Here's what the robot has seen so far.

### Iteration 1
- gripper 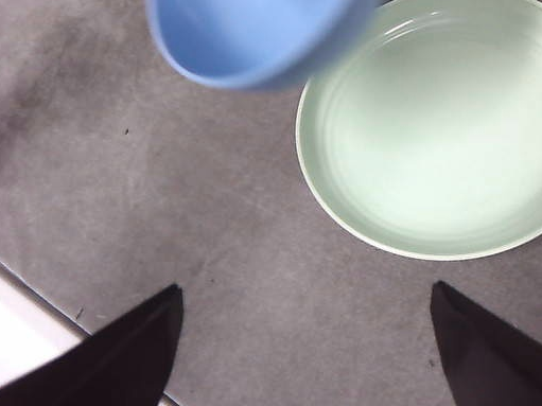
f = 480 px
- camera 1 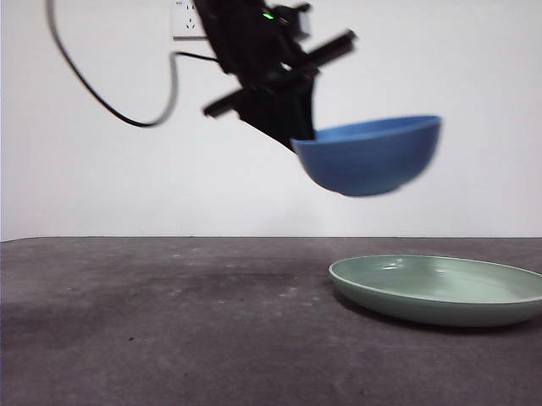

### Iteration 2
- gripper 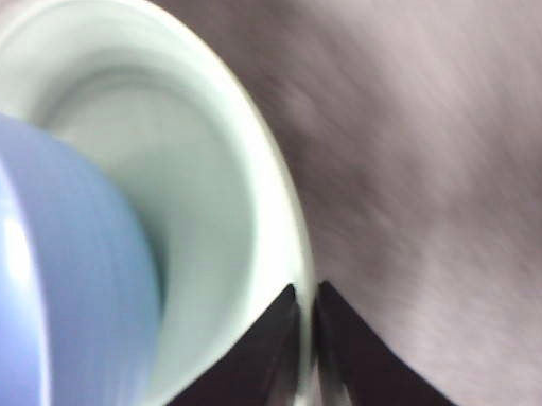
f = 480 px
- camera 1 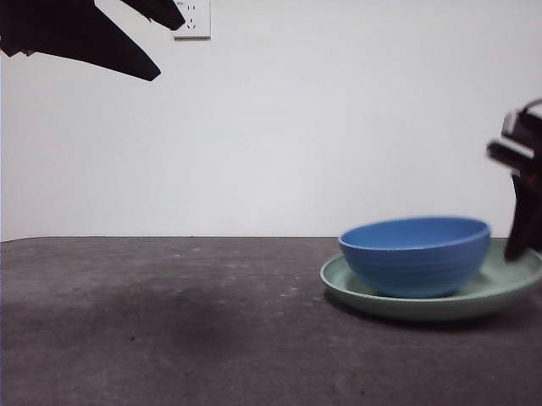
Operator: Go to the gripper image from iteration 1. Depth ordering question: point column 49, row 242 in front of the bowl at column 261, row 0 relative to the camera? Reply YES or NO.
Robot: NO
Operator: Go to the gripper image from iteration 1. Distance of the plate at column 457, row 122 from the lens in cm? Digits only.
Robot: 32.3
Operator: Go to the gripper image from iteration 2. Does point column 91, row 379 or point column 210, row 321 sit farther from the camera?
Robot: point column 210, row 321
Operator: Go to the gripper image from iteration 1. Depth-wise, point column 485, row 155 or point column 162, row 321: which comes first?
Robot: point column 162, row 321
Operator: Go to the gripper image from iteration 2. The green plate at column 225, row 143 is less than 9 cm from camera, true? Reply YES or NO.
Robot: NO
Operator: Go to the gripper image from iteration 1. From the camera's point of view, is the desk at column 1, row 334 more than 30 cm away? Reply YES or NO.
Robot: YES
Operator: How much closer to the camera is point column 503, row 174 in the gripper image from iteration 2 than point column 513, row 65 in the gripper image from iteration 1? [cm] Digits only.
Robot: 18.1
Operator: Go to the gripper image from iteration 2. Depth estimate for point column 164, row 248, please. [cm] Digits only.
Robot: 16.6
